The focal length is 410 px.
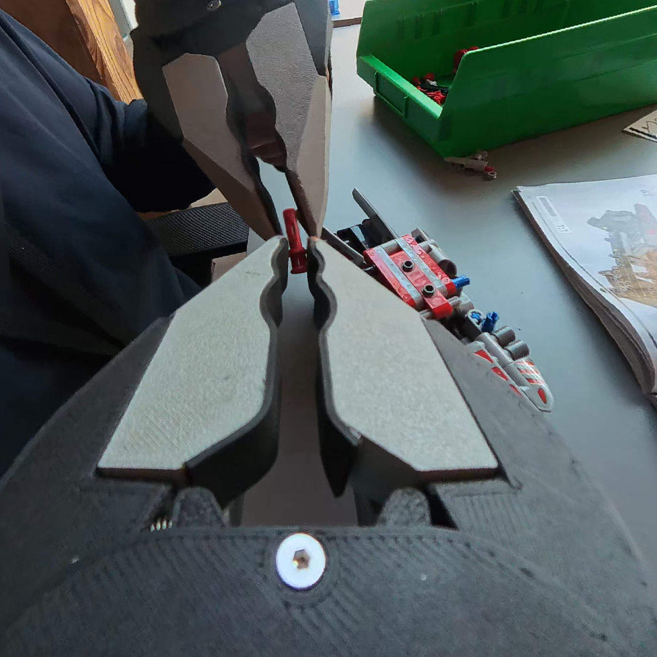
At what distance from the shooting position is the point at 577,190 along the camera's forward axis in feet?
1.13

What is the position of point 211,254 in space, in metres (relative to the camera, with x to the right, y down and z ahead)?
(-0.141, -0.091, 0.466)

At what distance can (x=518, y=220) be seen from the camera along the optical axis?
33.5 centimetres

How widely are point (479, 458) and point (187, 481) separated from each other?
4.7 cm

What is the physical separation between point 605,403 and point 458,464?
0.21 metres

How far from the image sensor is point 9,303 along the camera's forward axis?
0.655ft

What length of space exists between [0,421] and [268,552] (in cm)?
19.4

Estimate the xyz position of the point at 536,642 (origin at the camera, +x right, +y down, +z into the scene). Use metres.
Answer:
(0.022, 0.033, 0.050)

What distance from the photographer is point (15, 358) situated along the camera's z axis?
0.642 feet

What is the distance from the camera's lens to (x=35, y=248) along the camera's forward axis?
0.22m

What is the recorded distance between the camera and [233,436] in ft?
0.23

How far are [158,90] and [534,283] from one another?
263mm

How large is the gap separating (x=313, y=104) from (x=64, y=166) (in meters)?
0.20

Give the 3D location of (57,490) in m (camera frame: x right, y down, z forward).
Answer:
(-0.041, 0.024, 0.061)

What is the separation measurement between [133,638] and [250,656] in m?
0.01

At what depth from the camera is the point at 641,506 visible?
210 millimetres

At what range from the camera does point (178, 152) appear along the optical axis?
34.3 centimetres

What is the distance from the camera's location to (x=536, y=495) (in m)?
0.07
